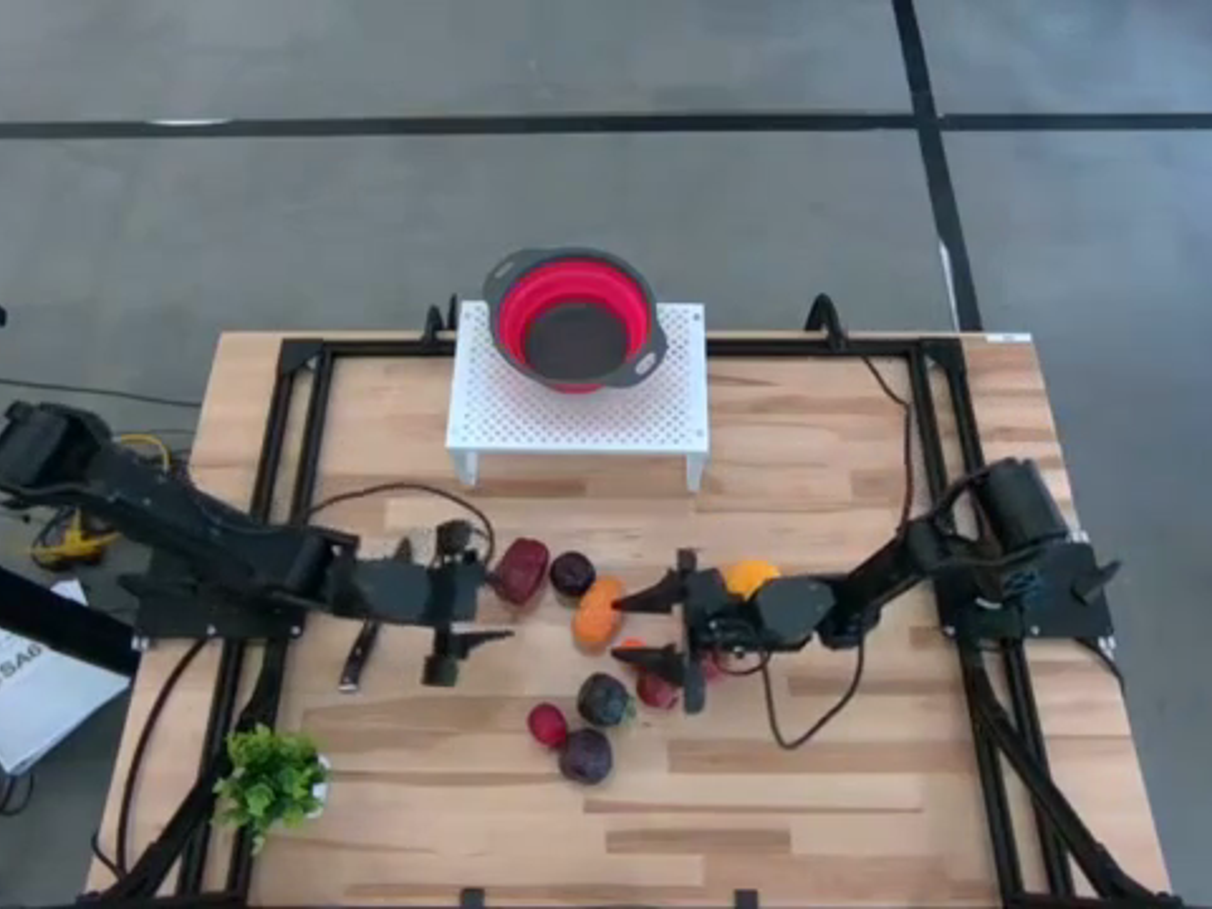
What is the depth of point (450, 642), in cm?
86.4
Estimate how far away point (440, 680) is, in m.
0.847
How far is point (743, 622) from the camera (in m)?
0.858
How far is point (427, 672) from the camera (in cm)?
86.6
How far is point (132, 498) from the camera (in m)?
0.699
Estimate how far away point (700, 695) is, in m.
0.808
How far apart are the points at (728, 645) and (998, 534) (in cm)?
30.3
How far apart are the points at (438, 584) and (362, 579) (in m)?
0.105
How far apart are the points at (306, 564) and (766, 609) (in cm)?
45.3
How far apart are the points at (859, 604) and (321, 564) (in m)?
0.540
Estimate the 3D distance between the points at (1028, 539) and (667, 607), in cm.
39.4
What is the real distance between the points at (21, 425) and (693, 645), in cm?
66.8
